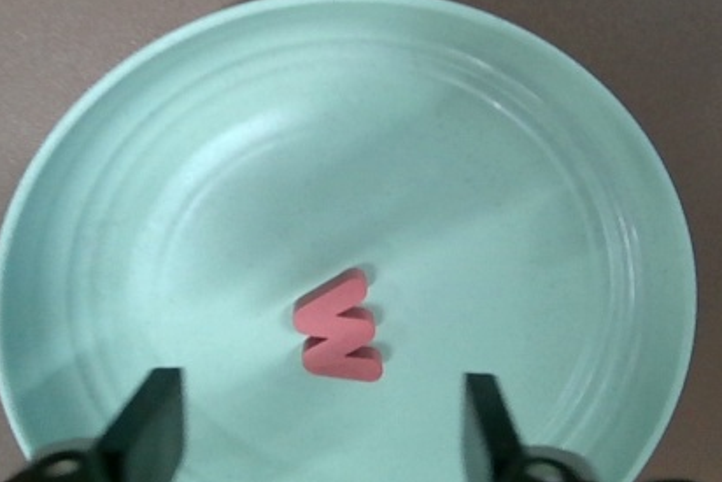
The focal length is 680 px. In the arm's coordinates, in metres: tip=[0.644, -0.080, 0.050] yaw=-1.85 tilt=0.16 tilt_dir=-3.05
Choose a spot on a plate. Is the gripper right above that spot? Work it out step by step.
Plate: at (300, 139)
Spot straight below the gripper: (324, 334)
Error right in the picture ≈ -0.005 m
Error up in the picture ≈ 0.060 m
Picture right, in the arm's axes = (cos(yaw), sin(yaw)) = (cos(-1.85), sin(-1.85)) = (-0.276, -0.961)
Picture up, in the arm's axes = (-sin(yaw), cos(yaw)) = (0.961, -0.276)
Move = error right × picture right + error up × picture up = -0.005 × (-0.276, -0.961) + 0.060 × (0.961, -0.276) = (0.059, -0.012) m
New position = tip + move = (0.644, -0.080) + (0.059, -0.012) = (0.703, -0.092) m
Length of the move = √(0.059² + (-0.012)²) = 0.060 m
Lined up (within 0.02 m)? 0.060 ≥ 0.02, so no
